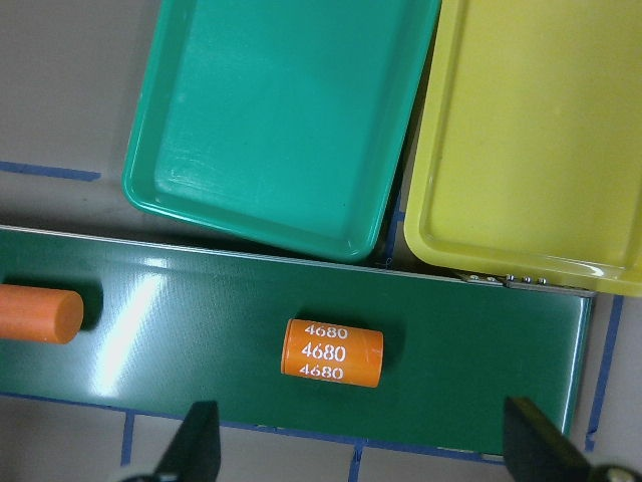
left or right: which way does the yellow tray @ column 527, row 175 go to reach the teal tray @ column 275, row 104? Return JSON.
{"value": "left"}

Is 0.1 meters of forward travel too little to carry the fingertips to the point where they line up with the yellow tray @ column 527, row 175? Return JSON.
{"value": true}

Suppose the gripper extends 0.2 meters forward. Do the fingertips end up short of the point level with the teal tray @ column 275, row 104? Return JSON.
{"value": true}

